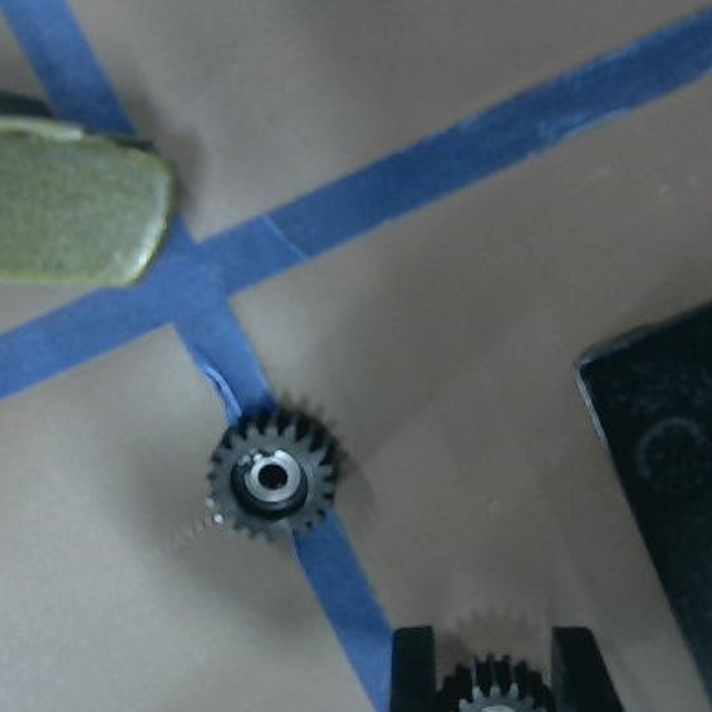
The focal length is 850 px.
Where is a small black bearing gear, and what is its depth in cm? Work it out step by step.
Location: (271, 465)
Opposite edges: (209, 474), (335, 474)
Apparent span = 335 - 209 = 126 px
Real span ≈ 2.1 cm
Depth = focal length · real span / apparent span = 850 · 2.1 / 126 = 14.2 cm
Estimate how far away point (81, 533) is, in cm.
15.4
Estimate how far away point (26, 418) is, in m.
0.149
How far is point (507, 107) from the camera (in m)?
0.141
